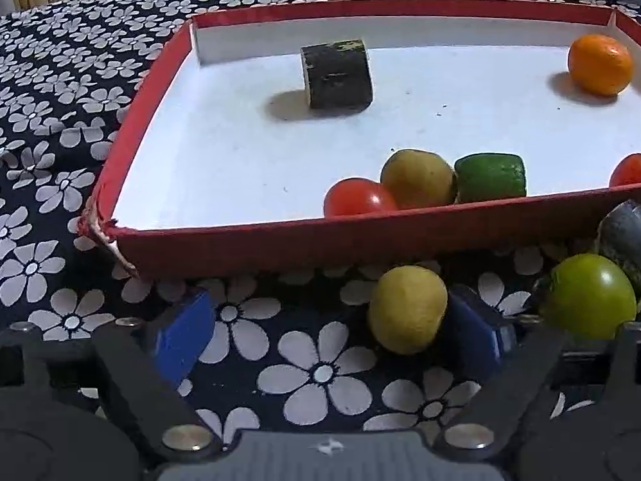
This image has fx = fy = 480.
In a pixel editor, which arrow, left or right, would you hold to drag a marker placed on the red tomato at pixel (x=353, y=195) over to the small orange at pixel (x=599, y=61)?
right

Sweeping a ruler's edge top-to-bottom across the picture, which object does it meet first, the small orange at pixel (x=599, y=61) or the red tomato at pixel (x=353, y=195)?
the small orange

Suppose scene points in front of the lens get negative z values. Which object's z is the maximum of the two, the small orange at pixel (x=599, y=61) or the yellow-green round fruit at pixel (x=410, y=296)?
the yellow-green round fruit

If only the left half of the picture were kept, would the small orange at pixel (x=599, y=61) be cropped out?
yes

